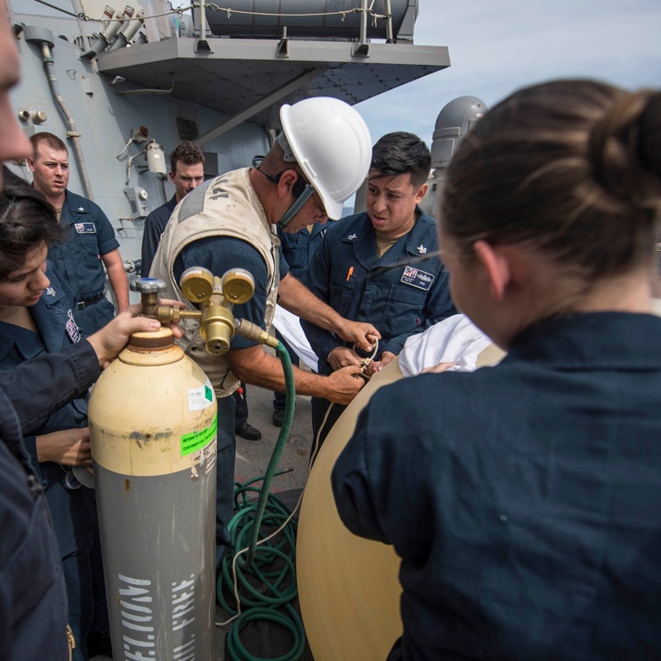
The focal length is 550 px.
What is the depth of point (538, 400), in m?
0.558
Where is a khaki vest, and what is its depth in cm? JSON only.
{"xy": [207, 221], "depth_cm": 115.3}
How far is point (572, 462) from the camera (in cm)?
54.5
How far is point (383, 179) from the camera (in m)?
1.483
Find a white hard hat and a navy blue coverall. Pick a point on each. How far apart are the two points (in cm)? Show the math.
White hard hat: pixel (328, 147), depth ~ 120.6 cm
Navy blue coverall: pixel (376, 291), depth ~ 156.6 cm
Offset in the image plane ~ 33.1 cm
Depth offset = 156.6 - 120.6 = 36.0 cm
Distance = sqrt(offset in the image plane**2 + depth offset**2) = sqrt(33.1**2 + 36.0**2) = 48.9 cm
